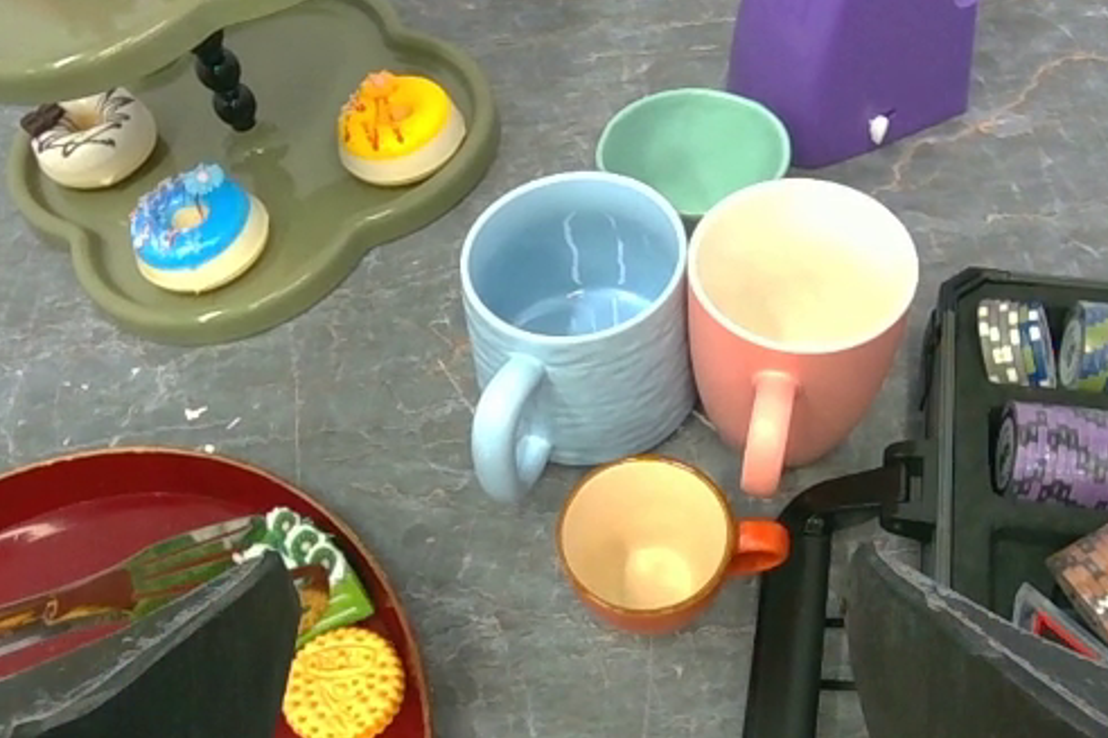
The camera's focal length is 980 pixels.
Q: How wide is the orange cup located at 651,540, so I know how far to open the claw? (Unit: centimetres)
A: I'd say 6.3 centimetres.
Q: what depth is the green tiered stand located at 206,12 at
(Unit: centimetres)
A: Depth: 39.6 centimetres.
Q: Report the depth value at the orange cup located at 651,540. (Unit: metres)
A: Roughly 0.358 metres from the viewpoint.
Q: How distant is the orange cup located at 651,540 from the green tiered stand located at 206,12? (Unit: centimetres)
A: Close to 28.0 centimetres.
